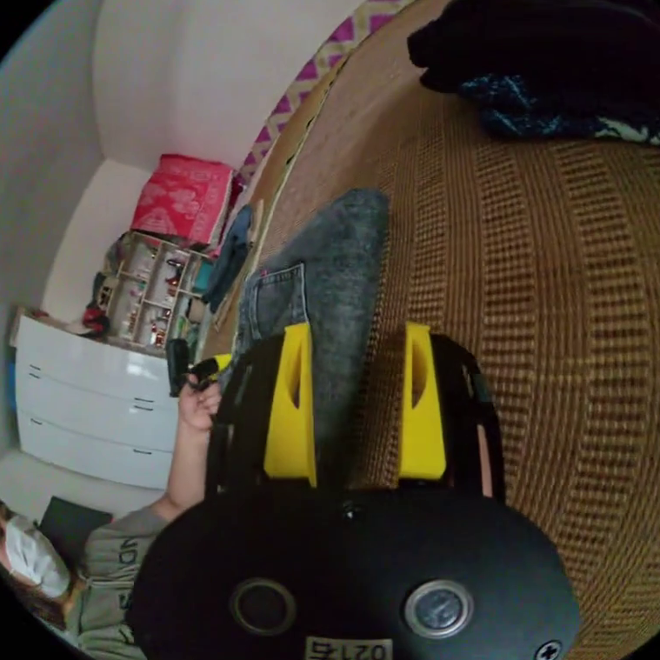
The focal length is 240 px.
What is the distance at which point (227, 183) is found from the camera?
2.364 meters

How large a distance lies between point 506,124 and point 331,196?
28.5cm

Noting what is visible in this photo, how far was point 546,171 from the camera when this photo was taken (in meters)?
0.098

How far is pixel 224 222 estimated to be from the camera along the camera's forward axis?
2.501 metres

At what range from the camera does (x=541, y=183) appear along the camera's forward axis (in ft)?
0.333

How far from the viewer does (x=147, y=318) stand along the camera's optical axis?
8.423ft

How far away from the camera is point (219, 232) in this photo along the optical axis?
2.467 m

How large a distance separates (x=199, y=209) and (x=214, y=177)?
39.9 centimetres

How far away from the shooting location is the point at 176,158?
2194 mm

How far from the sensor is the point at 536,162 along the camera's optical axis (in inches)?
4.08

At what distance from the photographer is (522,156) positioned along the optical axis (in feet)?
0.369

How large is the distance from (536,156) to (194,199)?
3.079 m

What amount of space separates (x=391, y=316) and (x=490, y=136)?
17.9cm

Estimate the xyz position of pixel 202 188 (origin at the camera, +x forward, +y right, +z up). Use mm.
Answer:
(2319, -1480, 1560)

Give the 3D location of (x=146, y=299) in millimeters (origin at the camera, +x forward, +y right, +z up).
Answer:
(2521, -2221, 346)

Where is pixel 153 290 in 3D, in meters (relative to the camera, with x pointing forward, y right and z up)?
(2.596, -2.178, 0.458)
